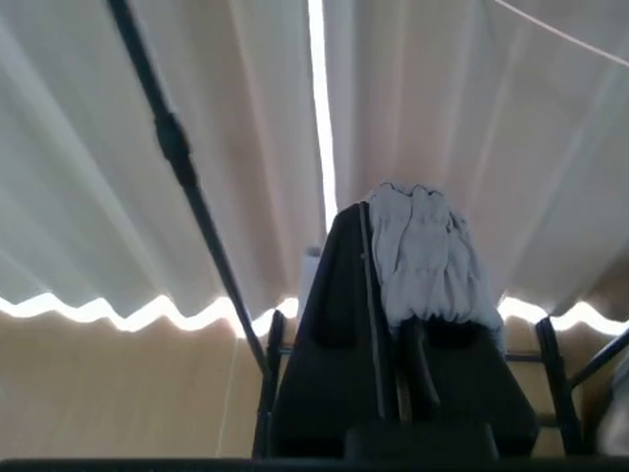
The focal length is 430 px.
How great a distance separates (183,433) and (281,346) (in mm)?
326

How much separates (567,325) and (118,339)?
126.6cm

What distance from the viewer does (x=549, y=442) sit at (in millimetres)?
1002

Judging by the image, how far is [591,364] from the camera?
2.874 feet

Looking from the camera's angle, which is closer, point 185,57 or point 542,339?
point 185,57

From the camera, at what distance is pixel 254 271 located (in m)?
1.100

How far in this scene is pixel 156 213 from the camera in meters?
0.933

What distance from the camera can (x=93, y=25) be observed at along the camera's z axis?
61.0 centimetres

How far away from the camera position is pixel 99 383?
3.970 ft

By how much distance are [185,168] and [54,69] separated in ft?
1.013

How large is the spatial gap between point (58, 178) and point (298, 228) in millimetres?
488

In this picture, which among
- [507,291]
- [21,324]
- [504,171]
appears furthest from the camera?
[21,324]

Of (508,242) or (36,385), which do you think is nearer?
(508,242)

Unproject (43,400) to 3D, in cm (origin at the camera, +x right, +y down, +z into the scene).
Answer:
(-72.6, 44.2, 119.7)

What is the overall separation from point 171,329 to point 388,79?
971 millimetres

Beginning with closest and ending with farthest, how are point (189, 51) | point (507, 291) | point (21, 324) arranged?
point (189, 51)
point (507, 291)
point (21, 324)

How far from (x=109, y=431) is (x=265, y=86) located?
3.198 ft

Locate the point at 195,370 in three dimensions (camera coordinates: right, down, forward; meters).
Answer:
(-0.329, 0.370, 1.208)

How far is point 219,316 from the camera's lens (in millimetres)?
1279

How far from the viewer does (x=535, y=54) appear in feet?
1.963

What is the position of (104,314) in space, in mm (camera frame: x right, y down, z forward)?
(-623, 234, 1316)

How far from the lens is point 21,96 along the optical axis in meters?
0.740

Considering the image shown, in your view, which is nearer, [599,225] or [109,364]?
[599,225]
